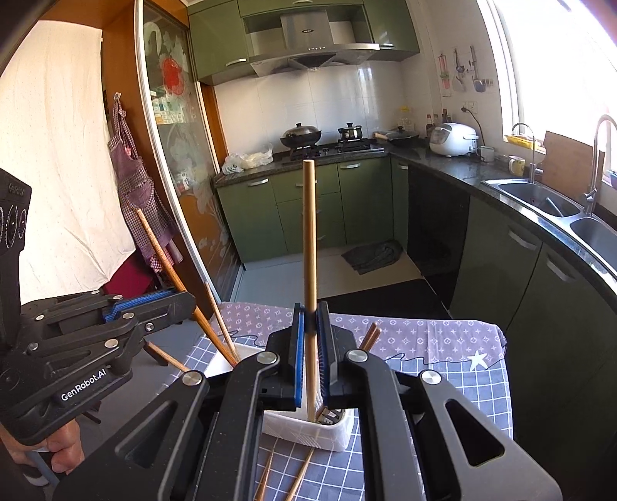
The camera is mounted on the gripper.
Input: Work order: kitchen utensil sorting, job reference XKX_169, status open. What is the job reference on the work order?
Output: XKX_169
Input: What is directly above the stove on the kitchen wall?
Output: A range hood
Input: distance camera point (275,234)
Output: Around 1.82 metres
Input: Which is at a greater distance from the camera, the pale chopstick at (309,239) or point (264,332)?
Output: Point (264,332)
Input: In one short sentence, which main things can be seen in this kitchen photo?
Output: A black gripper, wooden sticks, a white container, a checked tablecloth, green cabinets, pots on a stove, a range hood, a rice cooker, a sink and a hanging apron.
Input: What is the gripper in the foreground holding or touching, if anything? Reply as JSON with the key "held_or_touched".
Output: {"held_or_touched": "wooden stick"}
